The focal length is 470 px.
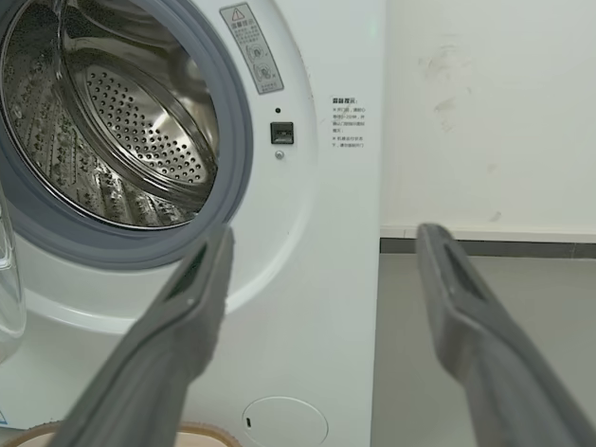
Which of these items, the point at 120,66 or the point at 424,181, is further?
the point at 424,181

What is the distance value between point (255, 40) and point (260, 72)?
0.094 feet

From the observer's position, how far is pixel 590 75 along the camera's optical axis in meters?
0.91

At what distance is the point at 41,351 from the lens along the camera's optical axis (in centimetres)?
62.1

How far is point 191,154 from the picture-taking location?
2.910 ft

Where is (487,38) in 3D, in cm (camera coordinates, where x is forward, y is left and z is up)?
(90.2, -37.3, 36.8)

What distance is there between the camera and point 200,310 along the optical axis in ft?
0.30

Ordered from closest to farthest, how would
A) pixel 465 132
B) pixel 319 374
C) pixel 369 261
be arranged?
pixel 369 261 < pixel 319 374 < pixel 465 132

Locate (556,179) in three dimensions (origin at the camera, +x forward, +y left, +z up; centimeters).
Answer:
(101.2, -57.1, 9.8)

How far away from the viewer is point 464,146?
1.00 m

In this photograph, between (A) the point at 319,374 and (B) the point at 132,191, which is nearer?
(A) the point at 319,374

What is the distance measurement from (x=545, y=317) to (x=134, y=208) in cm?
80.3

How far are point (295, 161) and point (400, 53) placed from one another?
578mm

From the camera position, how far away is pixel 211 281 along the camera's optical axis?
9.8 cm

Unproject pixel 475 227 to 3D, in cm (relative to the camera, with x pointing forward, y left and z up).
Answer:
(108.8, -41.4, -0.9)

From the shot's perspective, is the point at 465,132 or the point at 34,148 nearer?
the point at 34,148

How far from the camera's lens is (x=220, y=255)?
0.10 m

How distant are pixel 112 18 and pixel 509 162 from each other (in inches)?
32.80

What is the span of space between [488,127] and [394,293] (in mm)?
409

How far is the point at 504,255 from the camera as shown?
3.649 ft

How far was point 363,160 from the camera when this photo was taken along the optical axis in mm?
439

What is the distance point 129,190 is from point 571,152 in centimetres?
89.9

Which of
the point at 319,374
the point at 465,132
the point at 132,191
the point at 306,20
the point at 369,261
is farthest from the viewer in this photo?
the point at 465,132
